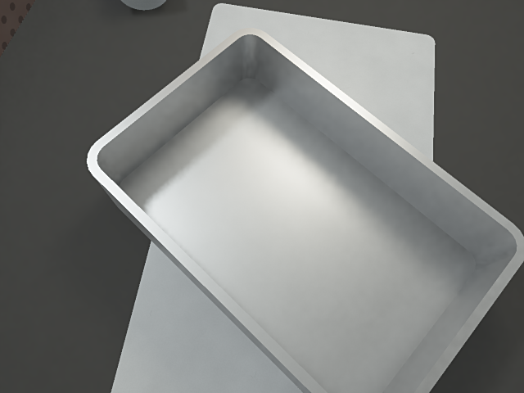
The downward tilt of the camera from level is 68°.
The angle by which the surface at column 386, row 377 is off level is 1°.
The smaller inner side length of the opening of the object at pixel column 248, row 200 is 6.5 in.
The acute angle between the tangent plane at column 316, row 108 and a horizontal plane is 90°.
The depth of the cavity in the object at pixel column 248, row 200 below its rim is 2.3 in.
